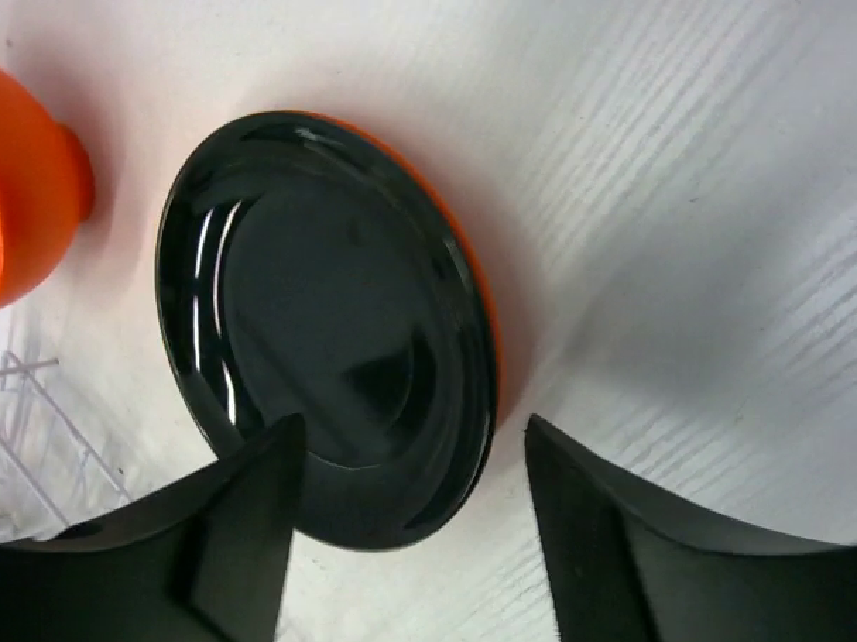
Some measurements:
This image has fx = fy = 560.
To hold on to the bowl at (24, 191) for as long as possible while panning, which way should the camera go, left or right?
left
If this photo were placed immediately to the left of another photo, would the bowl at (24, 191) be closer to the join than to this photo's outer edge?
no
